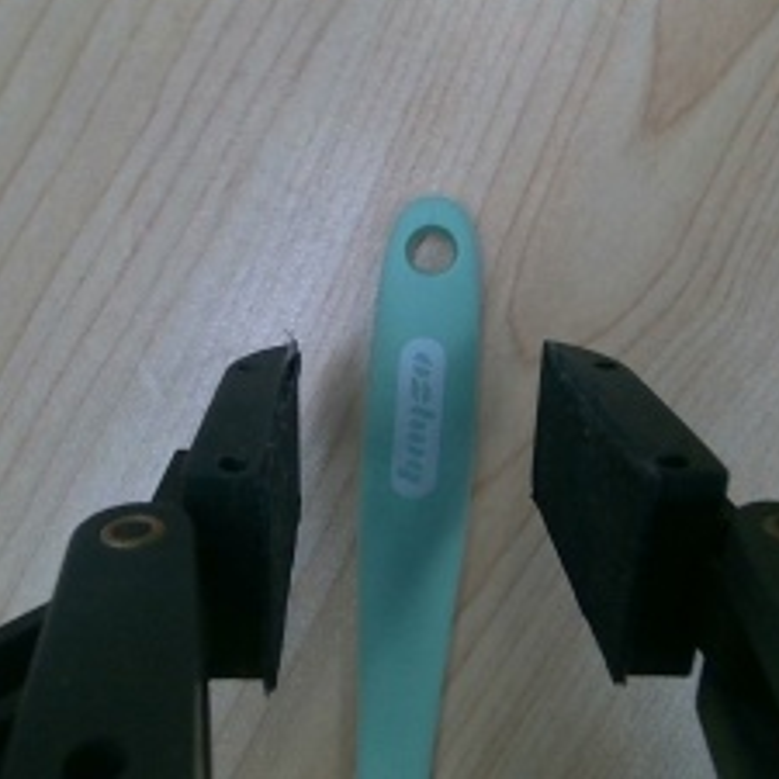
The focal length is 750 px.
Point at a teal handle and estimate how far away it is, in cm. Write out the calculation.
Pixel: (427, 316)
Endpoints: (361, 485), (468, 492)
Apparent span = √((468 − 361)² + (492 − 485)²) = 107 px
Physical span ≈ 1.7 cm
Depth = focal length × physical span / apparent span = 750 × 1.7 / 107 = 11.9 cm
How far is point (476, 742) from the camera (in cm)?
12.2
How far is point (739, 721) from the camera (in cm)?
6.6
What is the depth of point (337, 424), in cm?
12.4
